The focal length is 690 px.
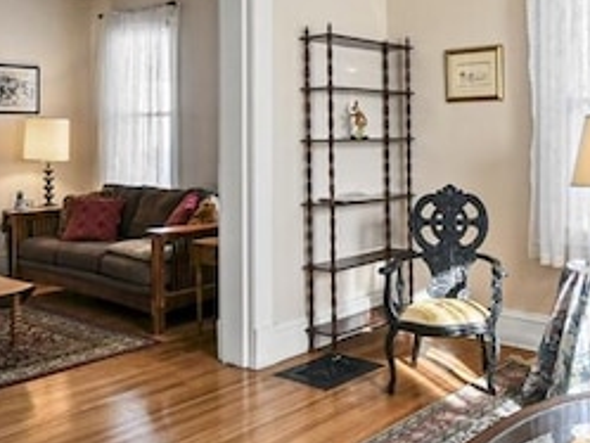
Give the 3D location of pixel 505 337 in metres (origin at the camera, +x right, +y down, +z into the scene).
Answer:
(1.29, 0.71, 4.16)

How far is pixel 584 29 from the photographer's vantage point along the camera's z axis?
3.45m

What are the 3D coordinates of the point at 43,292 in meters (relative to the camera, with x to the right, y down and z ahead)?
(-1.90, 0.51, 6.19)

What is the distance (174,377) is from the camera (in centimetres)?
408

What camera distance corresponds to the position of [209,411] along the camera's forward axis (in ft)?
11.7

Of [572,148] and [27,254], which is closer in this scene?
[572,148]

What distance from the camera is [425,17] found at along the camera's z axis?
171 inches

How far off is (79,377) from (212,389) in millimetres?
810

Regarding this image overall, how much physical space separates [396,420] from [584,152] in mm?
1473

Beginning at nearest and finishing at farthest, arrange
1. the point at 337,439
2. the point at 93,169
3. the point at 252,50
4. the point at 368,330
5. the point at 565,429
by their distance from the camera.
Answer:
1. the point at 565,429
2. the point at 337,439
3. the point at 252,50
4. the point at 368,330
5. the point at 93,169

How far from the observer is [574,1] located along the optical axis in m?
3.48

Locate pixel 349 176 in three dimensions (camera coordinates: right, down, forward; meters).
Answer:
(0.37, -0.29, 4.46)

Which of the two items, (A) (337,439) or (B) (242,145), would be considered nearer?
(A) (337,439)

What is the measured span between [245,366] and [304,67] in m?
1.72

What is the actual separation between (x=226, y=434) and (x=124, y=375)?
1.10 metres

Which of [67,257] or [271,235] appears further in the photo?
[67,257]

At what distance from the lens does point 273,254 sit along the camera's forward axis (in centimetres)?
410

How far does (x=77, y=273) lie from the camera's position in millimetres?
5835

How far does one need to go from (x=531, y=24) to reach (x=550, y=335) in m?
1.75

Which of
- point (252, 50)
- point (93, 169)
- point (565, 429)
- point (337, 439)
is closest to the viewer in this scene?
point (565, 429)

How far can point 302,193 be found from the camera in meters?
4.23

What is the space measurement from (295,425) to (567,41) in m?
2.39

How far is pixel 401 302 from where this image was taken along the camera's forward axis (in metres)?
3.81
